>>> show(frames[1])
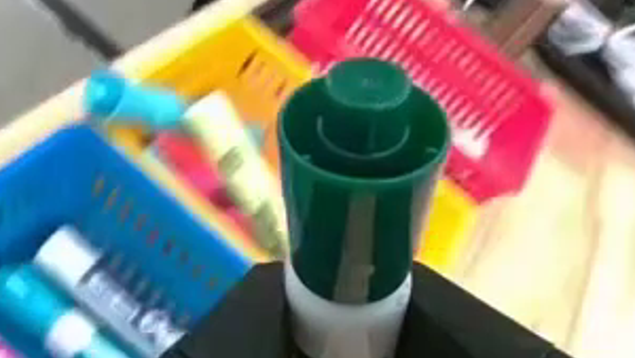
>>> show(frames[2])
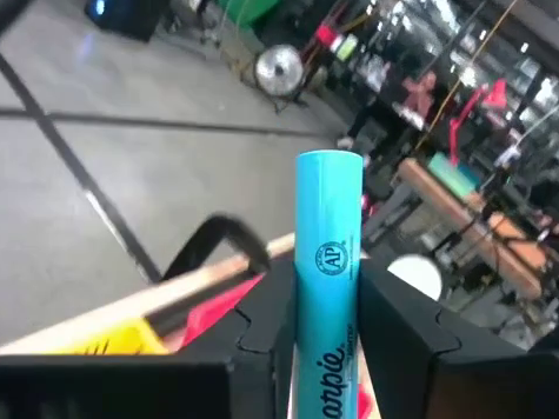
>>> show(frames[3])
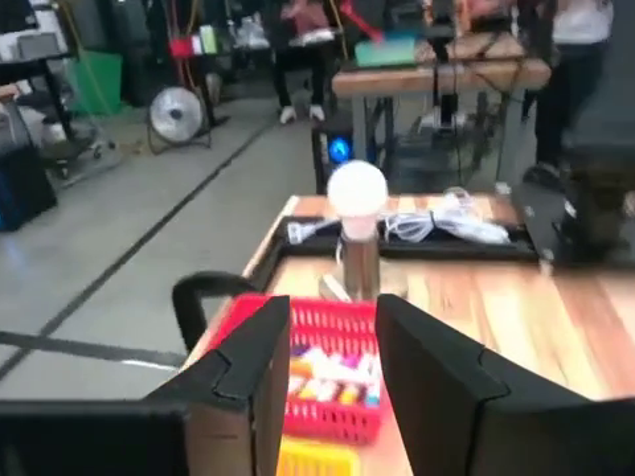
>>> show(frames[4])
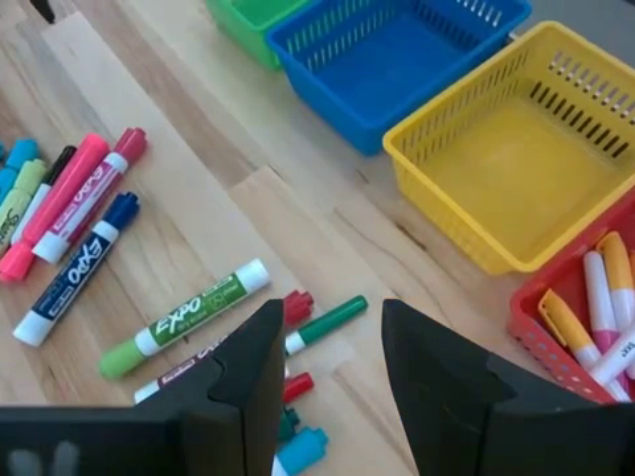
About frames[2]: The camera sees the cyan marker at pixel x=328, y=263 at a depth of 93 mm.
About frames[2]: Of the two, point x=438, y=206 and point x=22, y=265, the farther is point x=438, y=206.
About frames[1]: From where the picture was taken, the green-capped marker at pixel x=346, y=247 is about 79 mm away.
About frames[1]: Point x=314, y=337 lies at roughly 90 mm from the camera.
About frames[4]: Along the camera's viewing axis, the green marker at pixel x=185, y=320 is 265 mm out.
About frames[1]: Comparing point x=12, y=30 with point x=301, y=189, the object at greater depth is point x=12, y=30.
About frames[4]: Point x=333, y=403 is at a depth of 258 mm.
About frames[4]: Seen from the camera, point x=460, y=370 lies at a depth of 70 mm.
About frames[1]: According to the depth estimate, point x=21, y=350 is 239 mm from the camera.
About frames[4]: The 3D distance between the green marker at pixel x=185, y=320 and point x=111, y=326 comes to 59 mm.
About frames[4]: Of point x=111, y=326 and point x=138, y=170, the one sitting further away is point x=138, y=170.
